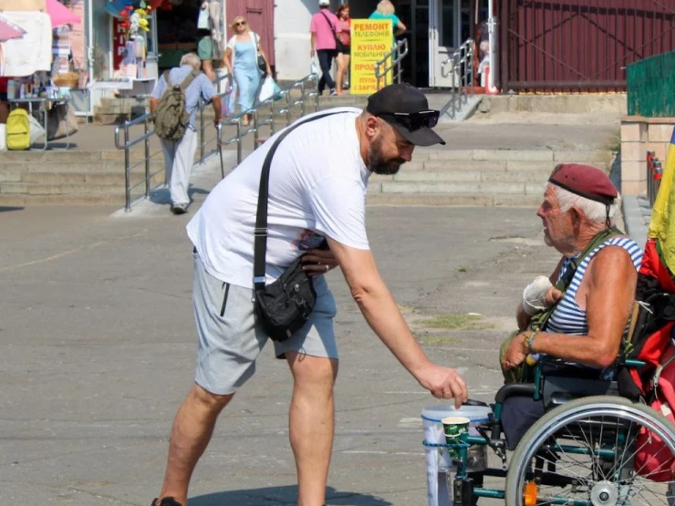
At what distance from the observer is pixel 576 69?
23.6 m

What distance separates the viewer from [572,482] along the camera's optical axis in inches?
177

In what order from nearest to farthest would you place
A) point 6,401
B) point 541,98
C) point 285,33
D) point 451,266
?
point 6,401 → point 451,266 → point 541,98 → point 285,33

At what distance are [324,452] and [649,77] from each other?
40.3 ft

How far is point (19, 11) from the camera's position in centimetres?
1975

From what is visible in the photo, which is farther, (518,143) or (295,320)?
(518,143)

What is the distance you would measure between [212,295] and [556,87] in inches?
760

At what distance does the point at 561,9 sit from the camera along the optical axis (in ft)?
77.0

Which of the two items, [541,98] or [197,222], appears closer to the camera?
[197,222]

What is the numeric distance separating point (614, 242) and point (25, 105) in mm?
17823

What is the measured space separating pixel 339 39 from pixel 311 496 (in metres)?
20.5

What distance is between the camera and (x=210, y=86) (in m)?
15.8

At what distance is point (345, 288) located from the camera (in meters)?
11.2

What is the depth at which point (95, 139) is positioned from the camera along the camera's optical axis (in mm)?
21809

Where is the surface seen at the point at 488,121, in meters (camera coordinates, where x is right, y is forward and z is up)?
(2.47, 22.60, 2.15)

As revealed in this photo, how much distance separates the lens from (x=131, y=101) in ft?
87.7

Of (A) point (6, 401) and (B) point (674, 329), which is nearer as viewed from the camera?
(B) point (674, 329)

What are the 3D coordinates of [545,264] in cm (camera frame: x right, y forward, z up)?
(184, 1218, -10)

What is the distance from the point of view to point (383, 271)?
11.9 m

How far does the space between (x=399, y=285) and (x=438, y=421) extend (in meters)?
6.66

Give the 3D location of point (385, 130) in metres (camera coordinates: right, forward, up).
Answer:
(0.16, 4.53, 0.40)

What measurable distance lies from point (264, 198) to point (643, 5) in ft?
64.8

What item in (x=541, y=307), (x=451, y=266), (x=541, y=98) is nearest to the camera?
(x=541, y=307)
